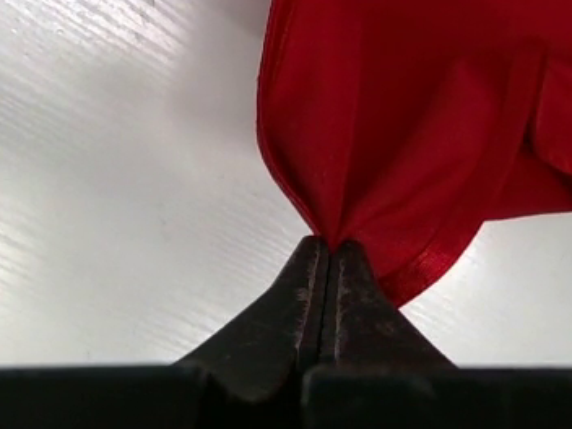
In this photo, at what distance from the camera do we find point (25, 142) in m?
0.24

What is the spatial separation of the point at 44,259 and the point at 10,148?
0.04m

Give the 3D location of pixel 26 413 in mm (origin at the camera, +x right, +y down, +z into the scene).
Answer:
(-13, 10, 35)

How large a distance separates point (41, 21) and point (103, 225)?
7.9 centimetres

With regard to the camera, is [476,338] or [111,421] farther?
[476,338]

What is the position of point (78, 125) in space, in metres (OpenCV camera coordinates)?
(-0.078, -0.034, 0.248)

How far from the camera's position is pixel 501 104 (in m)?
0.27

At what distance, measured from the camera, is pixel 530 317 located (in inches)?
12.50

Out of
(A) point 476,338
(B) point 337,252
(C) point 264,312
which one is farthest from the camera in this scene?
(A) point 476,338

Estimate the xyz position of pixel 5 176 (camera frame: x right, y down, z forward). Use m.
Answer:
(-0.103, -0.014, 0.246)

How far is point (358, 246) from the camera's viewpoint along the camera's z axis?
0.14m

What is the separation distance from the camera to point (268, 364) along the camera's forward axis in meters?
0.08

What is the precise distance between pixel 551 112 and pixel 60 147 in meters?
0.21

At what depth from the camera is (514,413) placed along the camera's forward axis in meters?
0.03

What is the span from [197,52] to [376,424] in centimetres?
23.5

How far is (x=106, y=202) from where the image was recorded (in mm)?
257

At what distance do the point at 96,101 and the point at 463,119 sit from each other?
0.14m

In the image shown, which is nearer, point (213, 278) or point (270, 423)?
point (270, 423)

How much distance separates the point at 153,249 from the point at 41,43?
8.8 centimetres

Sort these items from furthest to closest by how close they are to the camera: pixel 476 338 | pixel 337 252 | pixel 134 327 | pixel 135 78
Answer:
pixel 476 338 > pixel 134 327 > pixel 135 78 > pixel 337 252

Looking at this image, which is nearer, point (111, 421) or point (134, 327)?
point (111, 421)

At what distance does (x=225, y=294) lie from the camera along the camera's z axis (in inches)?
10.87

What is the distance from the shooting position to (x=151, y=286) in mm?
268
